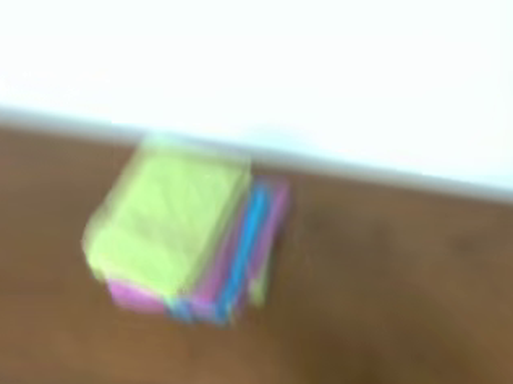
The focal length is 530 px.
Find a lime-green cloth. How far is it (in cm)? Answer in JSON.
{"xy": [159, 224], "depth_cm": 50.9}
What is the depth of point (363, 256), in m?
0.668
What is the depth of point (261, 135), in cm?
75.2
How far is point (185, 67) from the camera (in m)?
0.683
